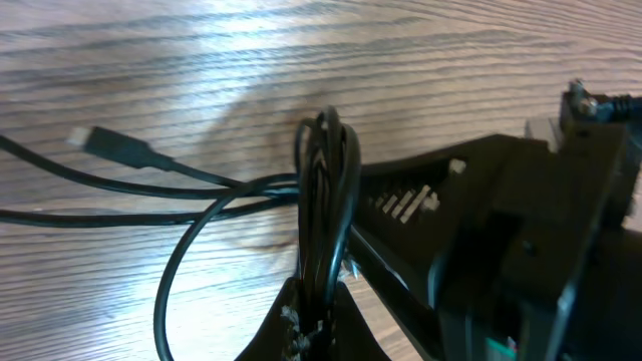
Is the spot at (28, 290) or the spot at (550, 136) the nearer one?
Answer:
spot at (550, 136)
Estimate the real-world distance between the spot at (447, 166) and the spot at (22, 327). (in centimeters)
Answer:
25.1
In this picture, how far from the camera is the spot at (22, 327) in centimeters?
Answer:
19.0
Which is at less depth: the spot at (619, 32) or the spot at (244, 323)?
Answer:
spot at (244, 323)
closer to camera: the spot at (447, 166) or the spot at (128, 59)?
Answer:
spot at (447, 166)
